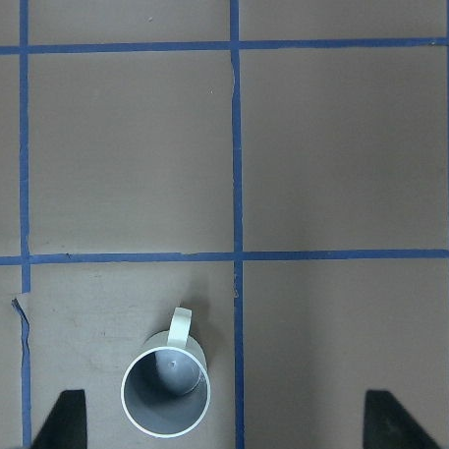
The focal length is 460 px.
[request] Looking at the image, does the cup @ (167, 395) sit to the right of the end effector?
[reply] No
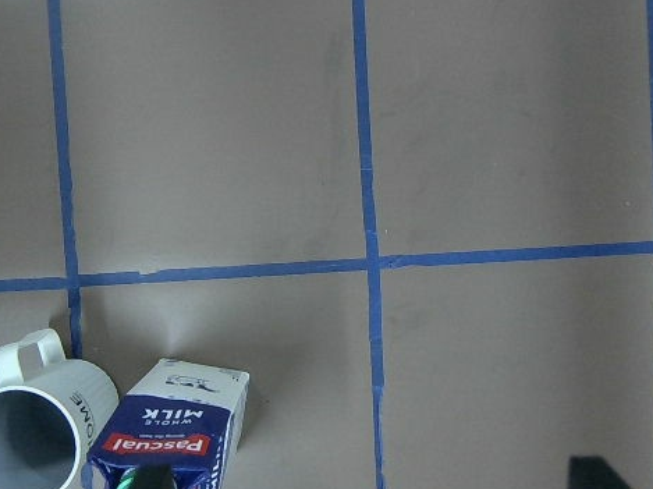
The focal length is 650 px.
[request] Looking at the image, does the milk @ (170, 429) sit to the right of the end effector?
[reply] No
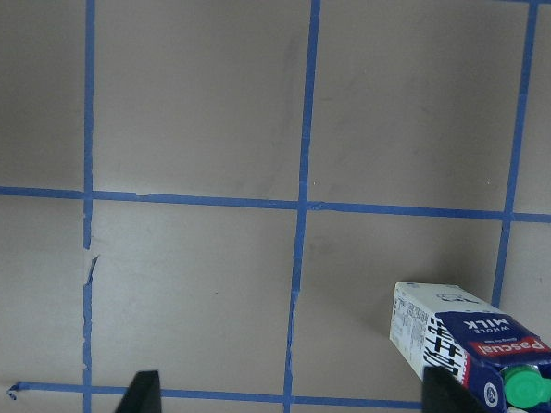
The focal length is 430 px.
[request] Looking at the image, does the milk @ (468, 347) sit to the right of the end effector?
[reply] Yes
